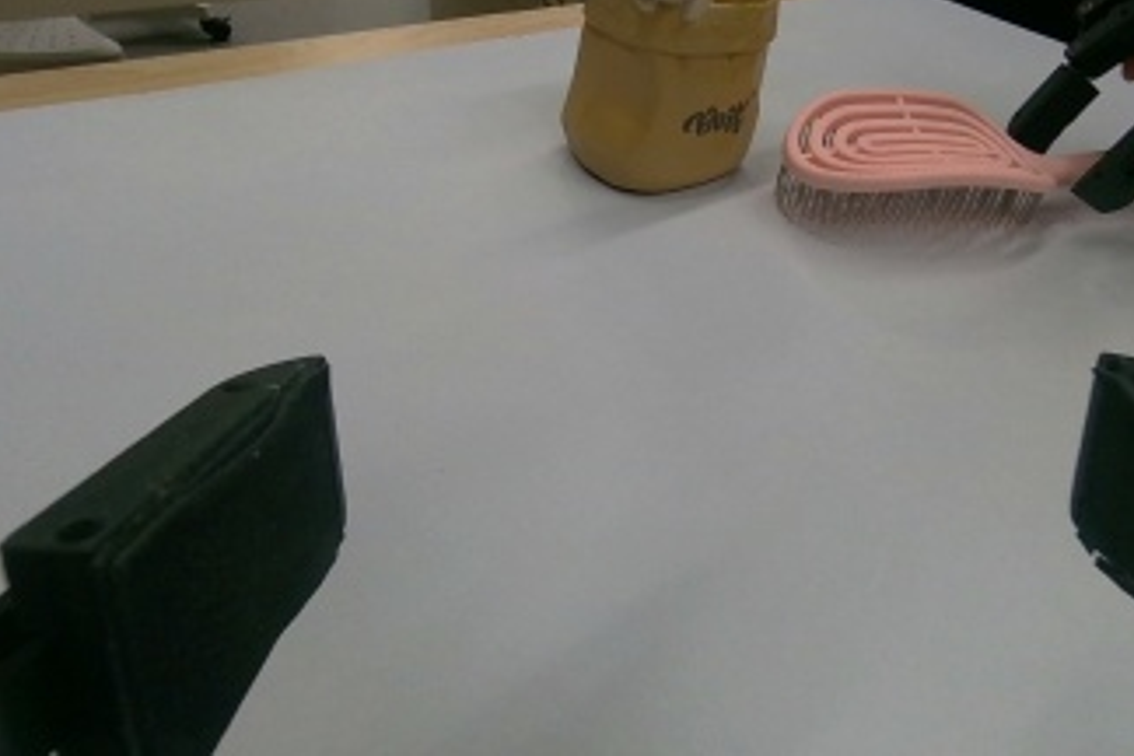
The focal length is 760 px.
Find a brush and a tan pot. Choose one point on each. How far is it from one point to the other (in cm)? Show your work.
Brush: pixel (897, 159), depth ~ 30.5 cm
Tan pot: pixel (659, 117), depth ~ 29.8 cm
Offset across the image ~ 9.7 cm
Depth offset = 30.5 - 29.8 = 0.7 cm
Total distance = sqrt(offset across the image**2 + depth offset**2) = sqrt(9.7**2 + 0.7**2) = 9.7 cm
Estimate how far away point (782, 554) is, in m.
0.190
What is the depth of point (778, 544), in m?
0.192
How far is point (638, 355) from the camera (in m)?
0.243
